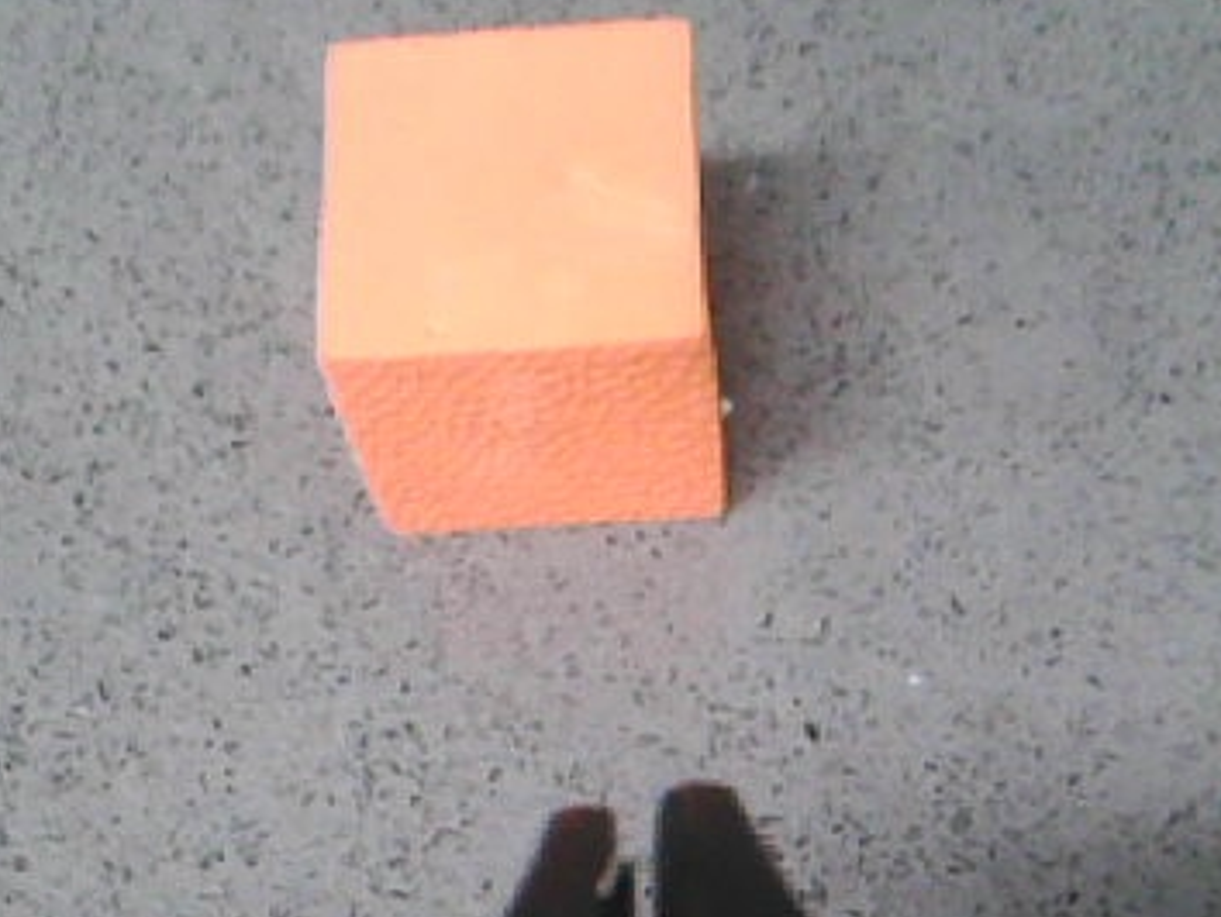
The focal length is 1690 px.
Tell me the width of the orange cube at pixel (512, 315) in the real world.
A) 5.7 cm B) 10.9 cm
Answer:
A)
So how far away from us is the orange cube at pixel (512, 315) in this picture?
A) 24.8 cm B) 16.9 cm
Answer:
A)
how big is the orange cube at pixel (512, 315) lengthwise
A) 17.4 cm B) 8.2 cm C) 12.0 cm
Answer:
B)
